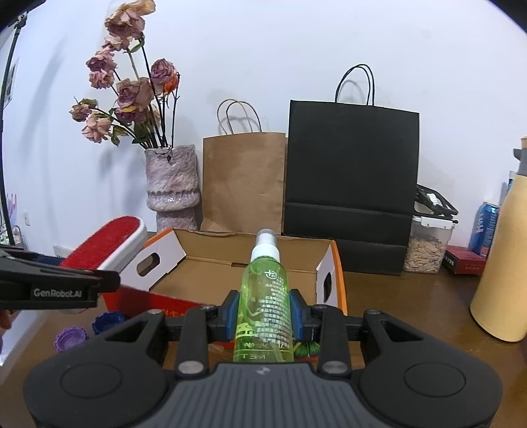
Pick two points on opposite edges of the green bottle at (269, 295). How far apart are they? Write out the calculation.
Physical size ≈ 2.6 cm
Edge pixels: (240, 295), (288, 295)
Size in pixels = 288 - 240 = 48 px
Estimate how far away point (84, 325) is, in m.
0.278
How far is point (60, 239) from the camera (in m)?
0.884
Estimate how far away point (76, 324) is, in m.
0.276
